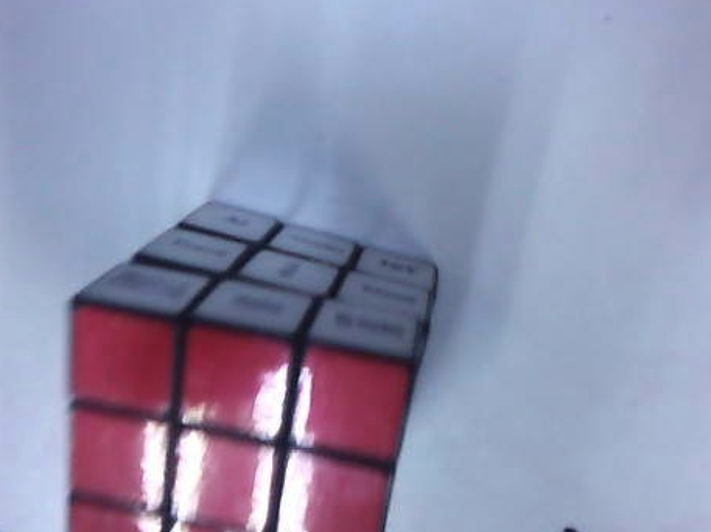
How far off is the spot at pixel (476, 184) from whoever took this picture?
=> 6.3 in
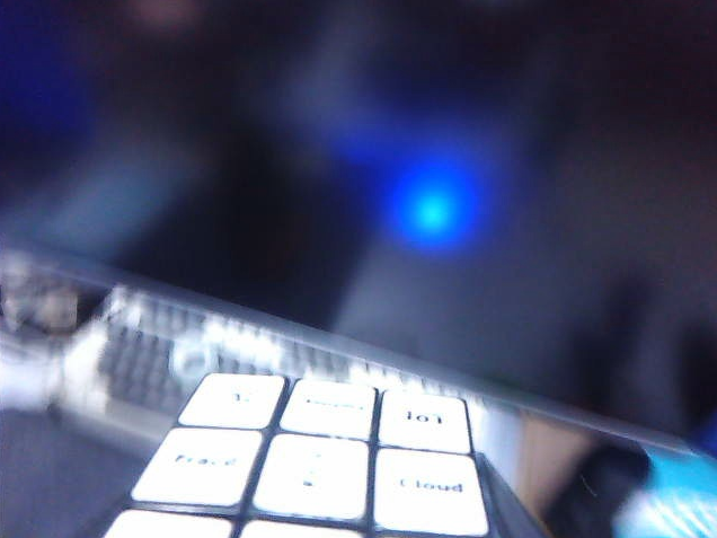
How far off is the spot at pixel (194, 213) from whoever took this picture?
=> 14.4 in
